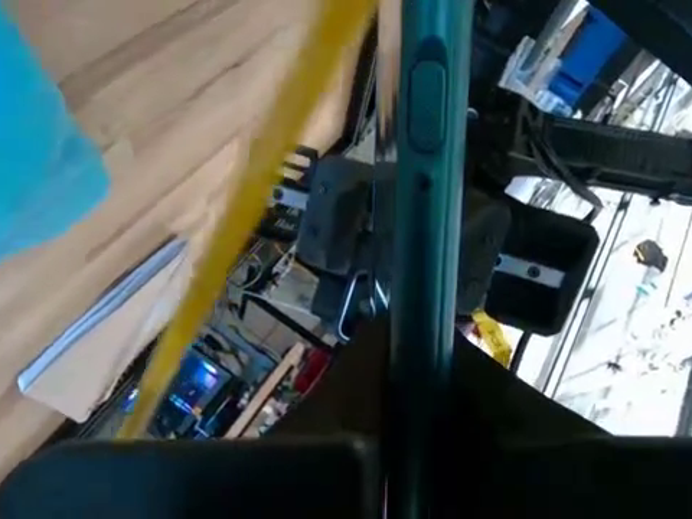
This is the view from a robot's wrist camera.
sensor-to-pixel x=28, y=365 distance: 371 millimetres
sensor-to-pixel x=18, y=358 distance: 357 millimetres
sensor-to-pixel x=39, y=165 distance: 266 millimetres
